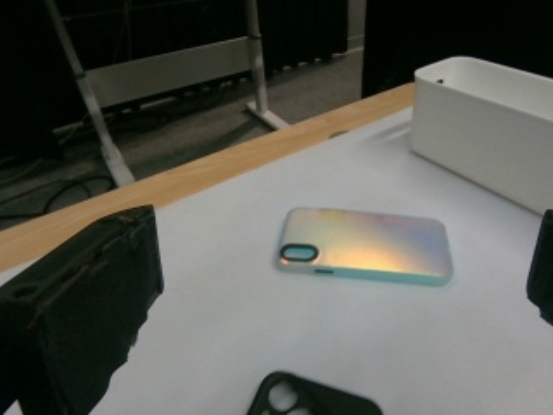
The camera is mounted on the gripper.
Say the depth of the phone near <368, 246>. About 323 mm from the camera.
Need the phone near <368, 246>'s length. Best guess, 143 mm.
